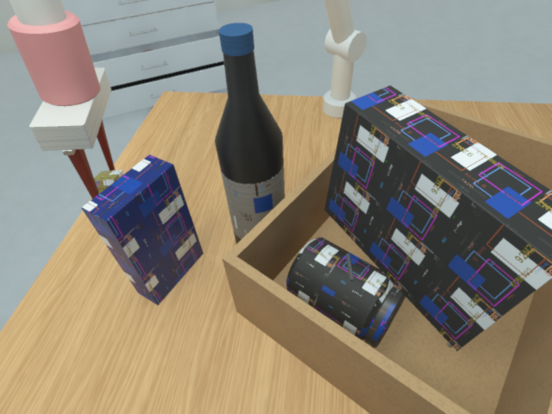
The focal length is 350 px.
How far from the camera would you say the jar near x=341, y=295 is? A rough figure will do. 38 cm.
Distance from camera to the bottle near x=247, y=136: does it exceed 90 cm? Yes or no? No.
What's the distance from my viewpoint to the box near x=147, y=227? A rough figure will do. 39 cm.
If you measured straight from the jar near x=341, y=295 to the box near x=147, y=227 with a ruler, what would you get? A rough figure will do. 22 cm.
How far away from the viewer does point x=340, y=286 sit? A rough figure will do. 38 cm.
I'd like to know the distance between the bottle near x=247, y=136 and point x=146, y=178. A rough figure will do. 12 cm.
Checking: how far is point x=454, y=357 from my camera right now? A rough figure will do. 40 cm.
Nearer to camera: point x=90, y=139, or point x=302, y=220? Point x=90, y=139.
